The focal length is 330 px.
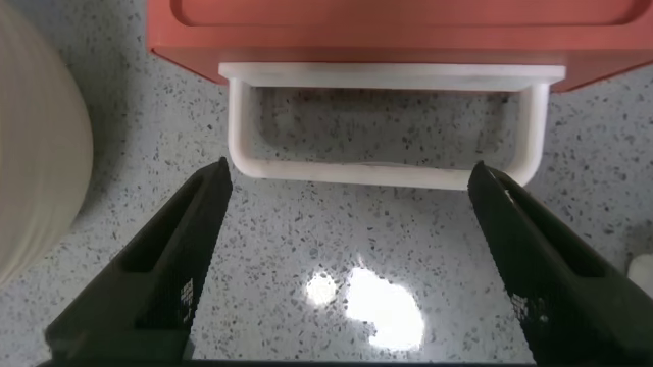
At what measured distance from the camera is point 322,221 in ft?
0.681

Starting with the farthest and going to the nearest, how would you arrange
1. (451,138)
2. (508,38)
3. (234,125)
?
(451,138) → (234,125) → (508,38)

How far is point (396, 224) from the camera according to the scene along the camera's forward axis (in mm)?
202

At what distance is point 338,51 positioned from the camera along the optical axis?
0.127 metres

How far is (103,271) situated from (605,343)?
0.104 m

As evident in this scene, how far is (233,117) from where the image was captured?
0.539 ft

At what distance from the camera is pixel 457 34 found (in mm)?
116

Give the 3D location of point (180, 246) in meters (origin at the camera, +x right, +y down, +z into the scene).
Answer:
(-0.036, 0.015, 0.083)

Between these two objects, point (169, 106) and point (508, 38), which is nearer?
point (508, 38)

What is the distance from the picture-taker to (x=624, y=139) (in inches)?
7.12

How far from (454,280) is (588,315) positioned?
139mm

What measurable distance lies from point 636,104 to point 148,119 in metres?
0.289

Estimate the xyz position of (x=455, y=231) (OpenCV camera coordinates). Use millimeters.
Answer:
(78, 27, 197)

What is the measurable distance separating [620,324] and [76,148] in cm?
22.2

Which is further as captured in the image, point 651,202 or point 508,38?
point 651,202

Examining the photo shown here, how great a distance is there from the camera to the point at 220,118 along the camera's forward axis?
0.692 ft

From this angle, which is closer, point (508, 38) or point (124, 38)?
point (508, 38)

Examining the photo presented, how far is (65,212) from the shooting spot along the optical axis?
0.176 m

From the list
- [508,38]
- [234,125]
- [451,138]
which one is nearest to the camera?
[508,38]

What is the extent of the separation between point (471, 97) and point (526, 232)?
0.405 feet

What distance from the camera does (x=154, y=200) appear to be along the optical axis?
0.729ft

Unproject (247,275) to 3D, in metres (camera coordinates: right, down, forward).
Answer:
(-0.050, 0.058, 0.217)

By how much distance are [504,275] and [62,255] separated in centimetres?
27.9
